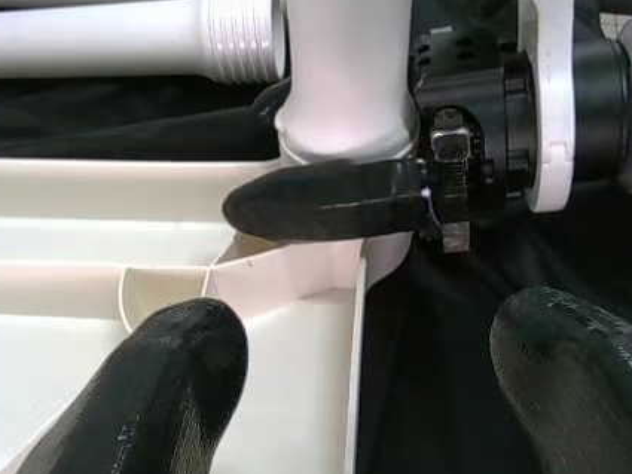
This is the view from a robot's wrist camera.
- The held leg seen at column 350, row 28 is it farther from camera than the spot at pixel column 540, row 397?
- Yes
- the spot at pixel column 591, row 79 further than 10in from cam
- No
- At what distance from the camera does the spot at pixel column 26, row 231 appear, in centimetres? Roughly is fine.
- 26cm
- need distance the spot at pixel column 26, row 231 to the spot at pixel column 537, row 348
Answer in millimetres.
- 236mm
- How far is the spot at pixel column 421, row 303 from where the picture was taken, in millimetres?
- 236mm
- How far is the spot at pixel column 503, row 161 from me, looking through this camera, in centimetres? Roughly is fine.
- 20cm
